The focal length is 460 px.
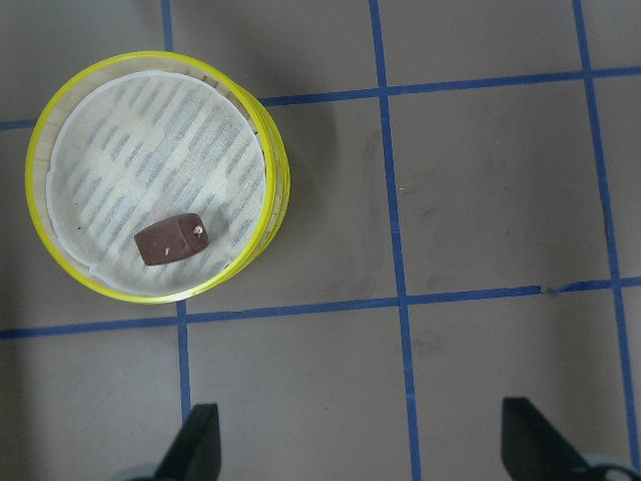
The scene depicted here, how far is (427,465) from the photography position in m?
0.50

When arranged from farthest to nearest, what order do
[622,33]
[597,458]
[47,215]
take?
[622,33], [597,458], [47,215]

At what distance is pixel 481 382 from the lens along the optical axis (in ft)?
1.65

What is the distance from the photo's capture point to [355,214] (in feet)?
1.70

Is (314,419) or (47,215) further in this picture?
(314,419)

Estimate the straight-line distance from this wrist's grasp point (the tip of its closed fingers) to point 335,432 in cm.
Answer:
37.1

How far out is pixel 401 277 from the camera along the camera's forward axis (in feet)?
1.68

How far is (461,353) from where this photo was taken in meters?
0.51

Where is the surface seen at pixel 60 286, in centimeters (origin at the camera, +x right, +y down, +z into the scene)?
(-29.5, 5.4, 51.2)

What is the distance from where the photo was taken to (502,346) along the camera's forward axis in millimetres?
505

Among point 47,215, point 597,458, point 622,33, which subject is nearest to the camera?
point 47,215

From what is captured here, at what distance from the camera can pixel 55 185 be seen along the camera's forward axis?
424 mm

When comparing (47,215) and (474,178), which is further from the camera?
(474,178)

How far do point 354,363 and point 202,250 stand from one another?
20.4 cm

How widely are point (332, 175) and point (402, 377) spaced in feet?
0.77

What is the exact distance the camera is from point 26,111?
1.729 feet

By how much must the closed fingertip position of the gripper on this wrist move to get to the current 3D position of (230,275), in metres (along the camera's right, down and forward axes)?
(-0.098, -0.026, 0.262)

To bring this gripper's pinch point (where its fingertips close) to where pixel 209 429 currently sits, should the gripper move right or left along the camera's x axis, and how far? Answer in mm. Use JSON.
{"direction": "left", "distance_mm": 44}

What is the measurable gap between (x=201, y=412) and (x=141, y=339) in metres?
0.41

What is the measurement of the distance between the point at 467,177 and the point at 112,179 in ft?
1.21

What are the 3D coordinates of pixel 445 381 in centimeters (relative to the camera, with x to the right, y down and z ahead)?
(12.9, 15.6, 50.3)

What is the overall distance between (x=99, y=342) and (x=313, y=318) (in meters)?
0.24

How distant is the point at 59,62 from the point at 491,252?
1.761 ft

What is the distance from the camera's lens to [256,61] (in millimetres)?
530

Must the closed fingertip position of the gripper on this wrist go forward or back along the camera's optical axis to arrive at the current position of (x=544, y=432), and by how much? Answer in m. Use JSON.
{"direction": "back", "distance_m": 0.038}

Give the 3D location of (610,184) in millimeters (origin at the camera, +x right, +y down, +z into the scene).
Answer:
(318, -59, 516)
